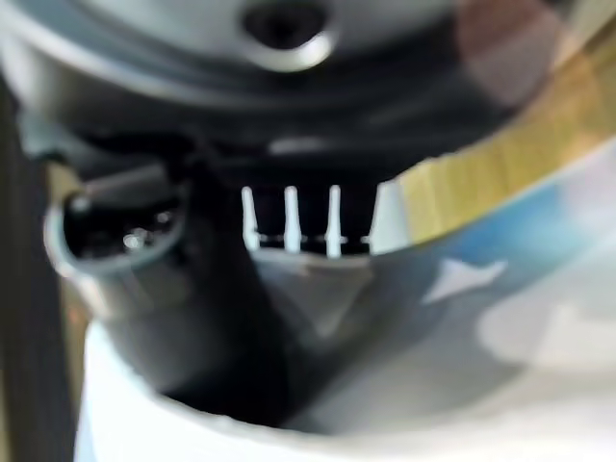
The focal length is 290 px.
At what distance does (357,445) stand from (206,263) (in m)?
0.05

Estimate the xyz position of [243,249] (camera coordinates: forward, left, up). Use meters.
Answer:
(0.071, 0.016, -0.002)

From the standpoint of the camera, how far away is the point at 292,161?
6.1 centimetres

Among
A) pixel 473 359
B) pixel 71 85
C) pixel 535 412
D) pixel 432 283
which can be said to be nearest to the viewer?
pixel 71 85

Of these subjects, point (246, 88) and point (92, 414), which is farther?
point (92, 414)

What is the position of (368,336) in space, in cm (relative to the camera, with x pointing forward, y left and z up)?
(10.4, -2.2, -3.4)

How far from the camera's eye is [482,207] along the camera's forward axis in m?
0.23

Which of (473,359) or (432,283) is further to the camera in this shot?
(432,283)

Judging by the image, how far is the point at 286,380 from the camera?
0.09 meters

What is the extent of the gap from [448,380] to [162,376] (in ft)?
0.27

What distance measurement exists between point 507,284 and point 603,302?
0.095 ft

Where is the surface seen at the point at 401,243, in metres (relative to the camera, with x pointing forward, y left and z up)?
(0.265, -0.086, -0.003)

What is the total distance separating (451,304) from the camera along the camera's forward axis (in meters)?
0.11

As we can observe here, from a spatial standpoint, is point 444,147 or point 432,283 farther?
point 432,283

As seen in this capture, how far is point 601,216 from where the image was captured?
0.12 meters

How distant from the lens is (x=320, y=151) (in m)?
0.06

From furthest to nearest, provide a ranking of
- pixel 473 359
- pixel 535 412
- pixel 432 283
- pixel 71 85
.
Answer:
pixel 432 283 > pixel 473 359 > pixel 535 412 > pixel 71 85

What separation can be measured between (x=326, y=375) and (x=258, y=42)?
9.1 centimetres

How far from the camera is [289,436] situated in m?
0.06

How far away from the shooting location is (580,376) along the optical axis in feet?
0.27

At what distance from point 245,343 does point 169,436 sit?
0.082 feet

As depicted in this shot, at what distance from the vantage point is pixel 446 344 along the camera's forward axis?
0.333 feet

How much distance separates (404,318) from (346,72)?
0.291 feet
